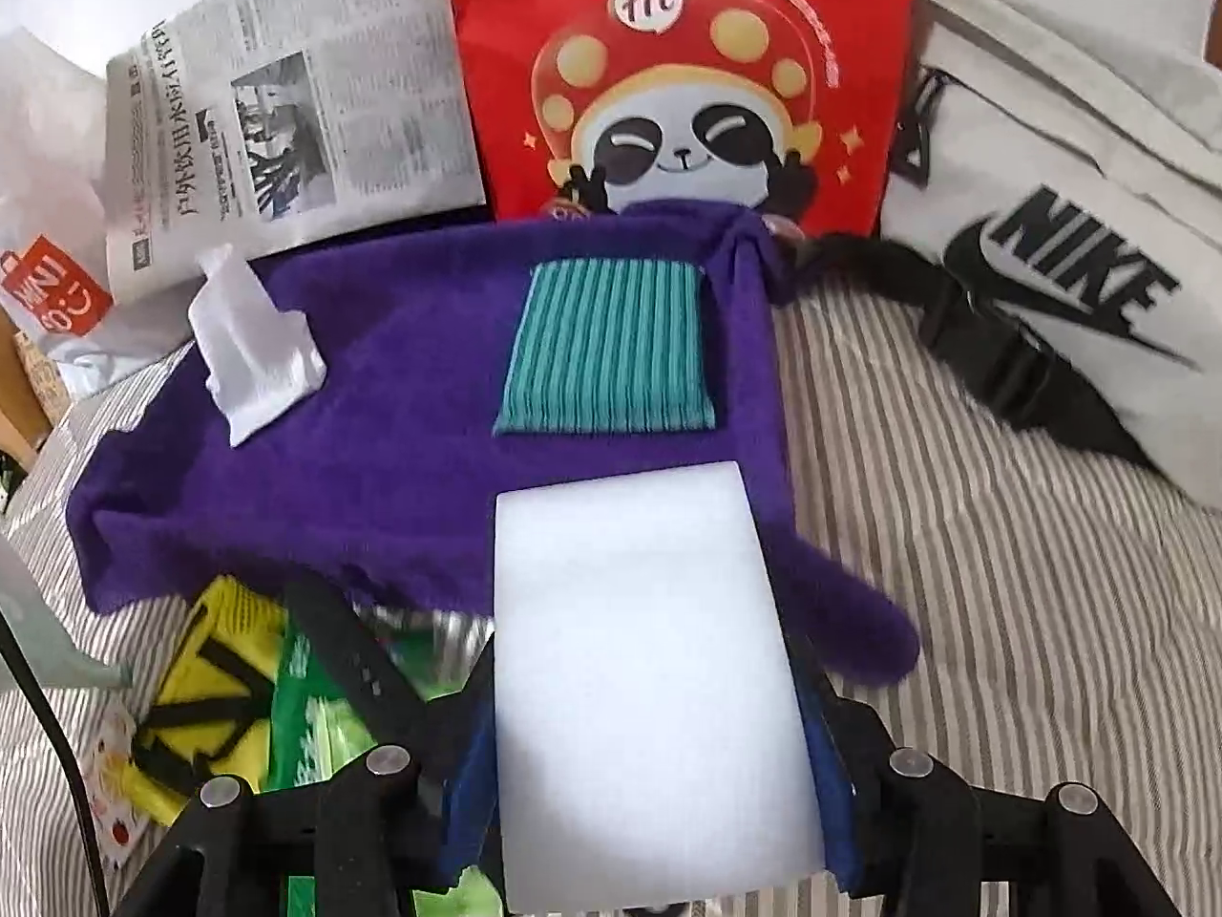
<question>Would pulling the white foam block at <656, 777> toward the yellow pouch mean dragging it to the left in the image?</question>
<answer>yes</answer>
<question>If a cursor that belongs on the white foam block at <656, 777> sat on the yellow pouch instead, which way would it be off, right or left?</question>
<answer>left</answer>
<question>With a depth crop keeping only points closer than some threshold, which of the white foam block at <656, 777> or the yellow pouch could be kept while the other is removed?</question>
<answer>the white foam block</answer>
